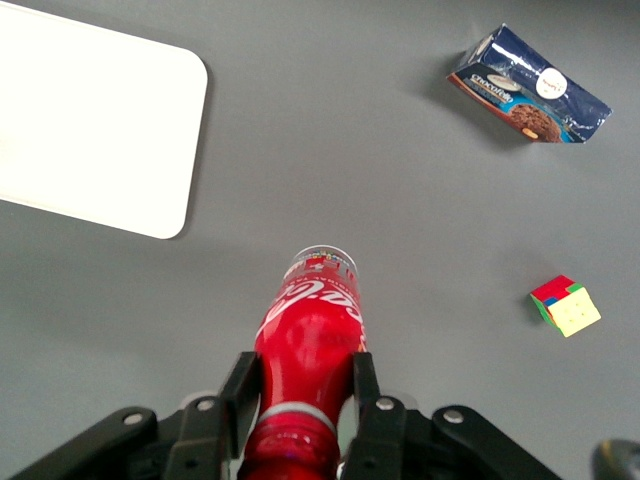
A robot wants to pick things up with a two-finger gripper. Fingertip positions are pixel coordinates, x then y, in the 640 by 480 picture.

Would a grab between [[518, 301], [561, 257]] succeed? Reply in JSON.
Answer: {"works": false, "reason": "misses"}

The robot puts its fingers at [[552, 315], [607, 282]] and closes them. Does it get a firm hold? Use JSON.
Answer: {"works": false, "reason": "finger_hits_object"}

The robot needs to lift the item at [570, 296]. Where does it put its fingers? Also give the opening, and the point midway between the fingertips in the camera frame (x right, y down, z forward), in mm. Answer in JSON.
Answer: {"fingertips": [[545, 326], [581, 281]], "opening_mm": 84, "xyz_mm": [354, 96, 568]}

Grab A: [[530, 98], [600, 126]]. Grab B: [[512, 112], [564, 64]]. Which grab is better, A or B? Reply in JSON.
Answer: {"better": "B", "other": "finger_hits_object"}

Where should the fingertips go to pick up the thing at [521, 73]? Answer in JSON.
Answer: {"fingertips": [[564, 71], [567, 152]]}

